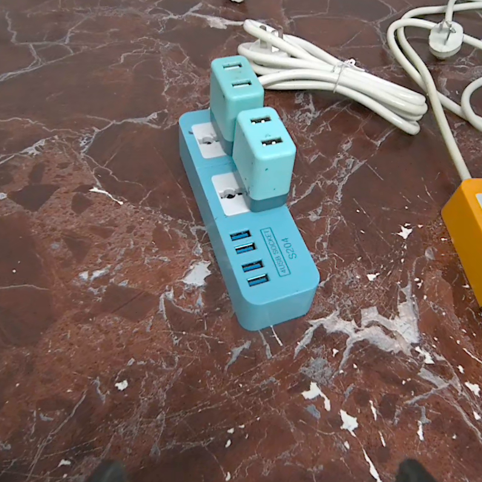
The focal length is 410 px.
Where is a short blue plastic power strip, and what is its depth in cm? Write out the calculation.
Position in the image: (257, 240)
Opposite edges: (222, 141), (287, 320)
Size in pixels = sqrt((287 - 222)^2 + (320 - 141)^2) = 190 px
Physical size ≈ 12.2 cm
Depth = focal length * physical size / size in pixels = 410 * 12.2 / 190 = 26.3 cm
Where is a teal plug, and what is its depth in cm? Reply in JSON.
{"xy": [264, 151], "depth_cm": 22.9}
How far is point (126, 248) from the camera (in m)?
0.274
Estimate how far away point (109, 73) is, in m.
0.372
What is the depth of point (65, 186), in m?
0.297
